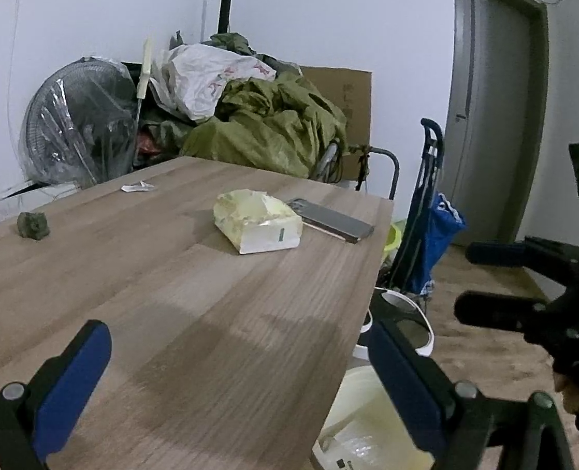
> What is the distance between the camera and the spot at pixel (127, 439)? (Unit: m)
Around 0.165 meters.
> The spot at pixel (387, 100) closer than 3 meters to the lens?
Yep.
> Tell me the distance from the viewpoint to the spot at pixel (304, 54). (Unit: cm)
Around 183.1 centimeters.
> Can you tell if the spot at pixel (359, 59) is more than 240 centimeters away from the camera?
Nope.
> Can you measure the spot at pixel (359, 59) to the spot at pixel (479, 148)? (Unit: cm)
Around 118.0 centimeters.
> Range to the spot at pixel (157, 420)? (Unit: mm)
Around 187 millimeters.
